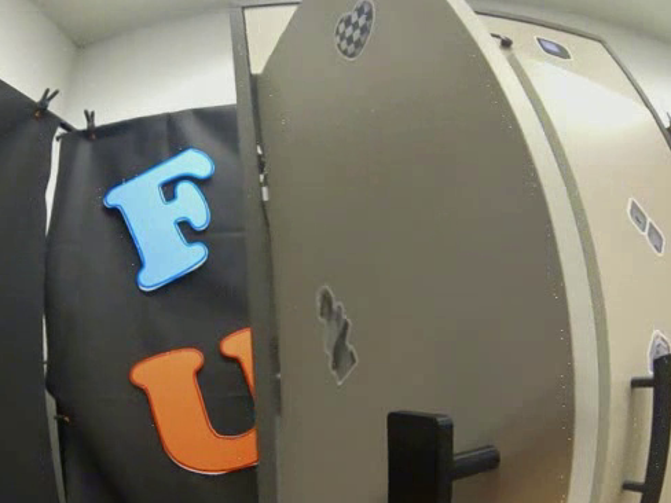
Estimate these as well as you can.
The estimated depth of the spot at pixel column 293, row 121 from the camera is 33 centimetres.
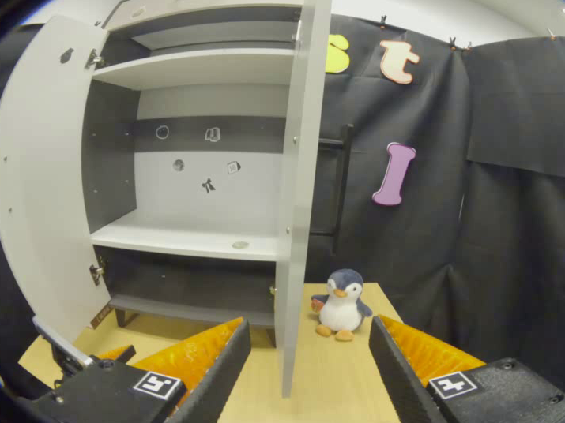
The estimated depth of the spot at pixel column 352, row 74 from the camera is 88 centimetres.
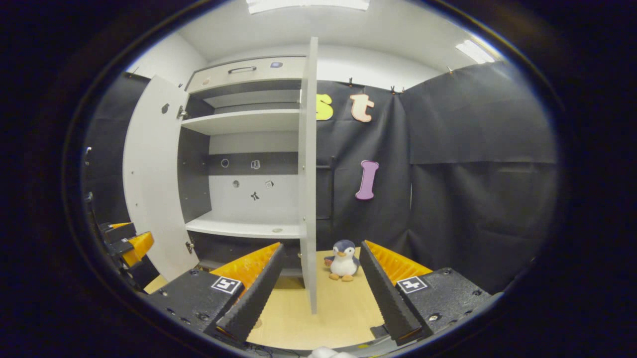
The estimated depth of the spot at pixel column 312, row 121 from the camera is 23 centimetres.
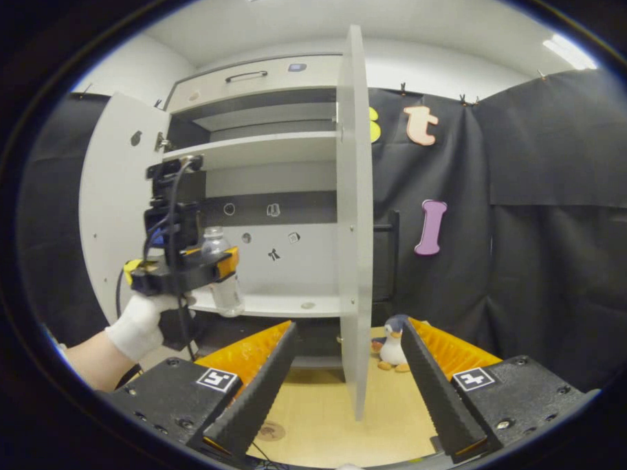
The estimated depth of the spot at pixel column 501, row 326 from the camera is 73 centimetres.
